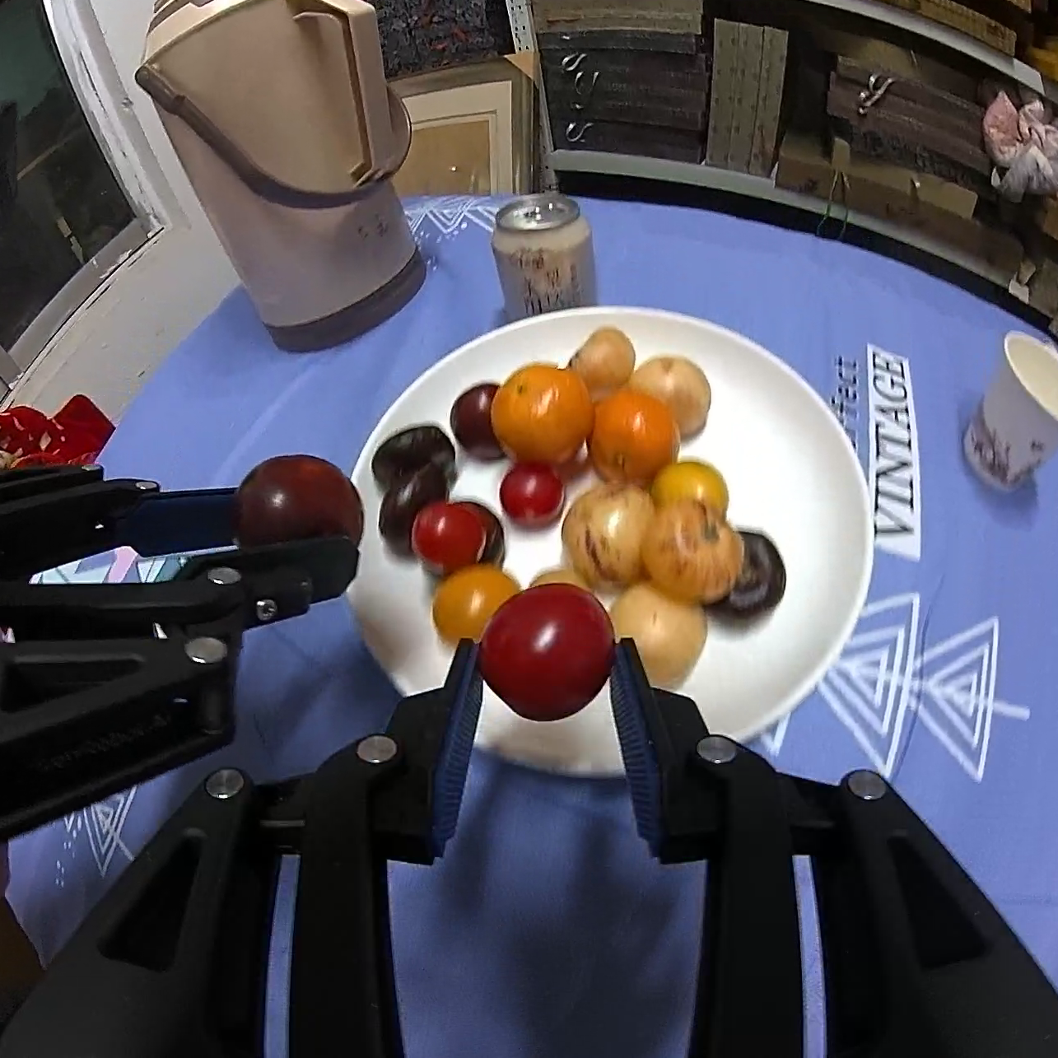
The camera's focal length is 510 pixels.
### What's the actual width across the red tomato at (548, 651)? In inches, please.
roughly 1.3 in

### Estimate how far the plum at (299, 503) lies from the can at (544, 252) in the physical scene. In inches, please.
They're about 8.9 in apart.

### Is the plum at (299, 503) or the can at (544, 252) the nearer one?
The plum sits closer.

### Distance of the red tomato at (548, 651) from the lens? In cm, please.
I'd estimate 10.9 cm.

